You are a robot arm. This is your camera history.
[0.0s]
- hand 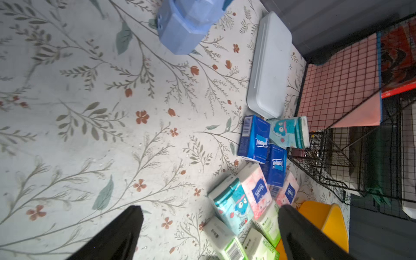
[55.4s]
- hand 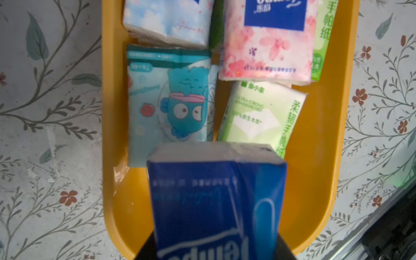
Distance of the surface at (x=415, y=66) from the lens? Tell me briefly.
It's roughly 231 mm from the lens.
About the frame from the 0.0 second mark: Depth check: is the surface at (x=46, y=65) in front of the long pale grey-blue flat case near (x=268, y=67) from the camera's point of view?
Yes
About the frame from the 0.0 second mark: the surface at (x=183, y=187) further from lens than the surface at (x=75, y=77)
Yes
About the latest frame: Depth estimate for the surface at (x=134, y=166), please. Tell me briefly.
I'd say 131 mm.
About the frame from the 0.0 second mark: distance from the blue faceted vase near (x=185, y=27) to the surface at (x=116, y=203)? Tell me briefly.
205 mm or so.
